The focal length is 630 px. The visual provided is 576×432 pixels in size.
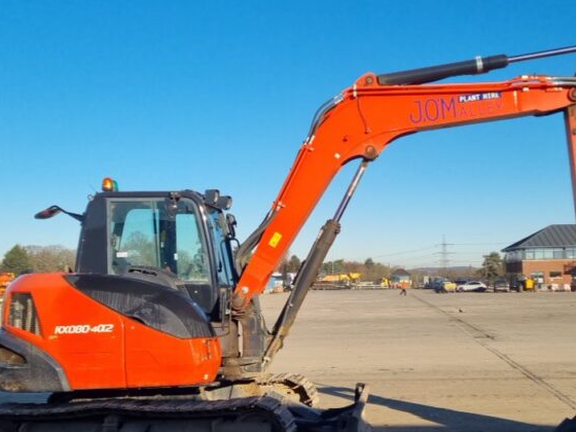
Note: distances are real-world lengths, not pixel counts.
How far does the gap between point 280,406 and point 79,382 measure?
1.78m

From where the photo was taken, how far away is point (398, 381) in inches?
449

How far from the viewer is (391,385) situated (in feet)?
36.1

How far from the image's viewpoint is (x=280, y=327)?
6.39 m

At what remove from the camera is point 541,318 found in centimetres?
2669

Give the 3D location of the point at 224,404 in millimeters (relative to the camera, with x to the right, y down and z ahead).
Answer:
(-550, 1645, 5464)

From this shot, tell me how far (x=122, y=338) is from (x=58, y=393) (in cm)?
111

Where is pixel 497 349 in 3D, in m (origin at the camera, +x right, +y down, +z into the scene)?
(5.39, 3.43, 15.95)

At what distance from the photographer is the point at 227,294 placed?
6166 mm

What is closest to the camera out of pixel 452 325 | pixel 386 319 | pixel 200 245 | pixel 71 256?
pixel 200 245

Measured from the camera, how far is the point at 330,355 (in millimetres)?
15784

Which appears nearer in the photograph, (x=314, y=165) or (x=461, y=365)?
(x=314, y=165)

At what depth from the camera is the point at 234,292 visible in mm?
6227

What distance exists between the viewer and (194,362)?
5430mm

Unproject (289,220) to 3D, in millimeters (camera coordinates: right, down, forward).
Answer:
(17, 48, 6369)

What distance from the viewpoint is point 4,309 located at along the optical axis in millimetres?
5928

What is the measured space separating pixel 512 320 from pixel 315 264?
2215 cm

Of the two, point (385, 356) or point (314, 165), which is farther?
point (385, 356)

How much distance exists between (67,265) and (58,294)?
152cm

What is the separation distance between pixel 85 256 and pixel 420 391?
6.33 meters

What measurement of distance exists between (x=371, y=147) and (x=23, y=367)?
389 cm

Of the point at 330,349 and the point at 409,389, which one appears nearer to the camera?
the point at 409,389

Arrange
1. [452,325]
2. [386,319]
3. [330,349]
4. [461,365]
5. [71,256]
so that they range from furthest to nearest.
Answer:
1. [386,319]
2. [452,325]
3. [330,349]
4. [461,365]
5. [71,256]
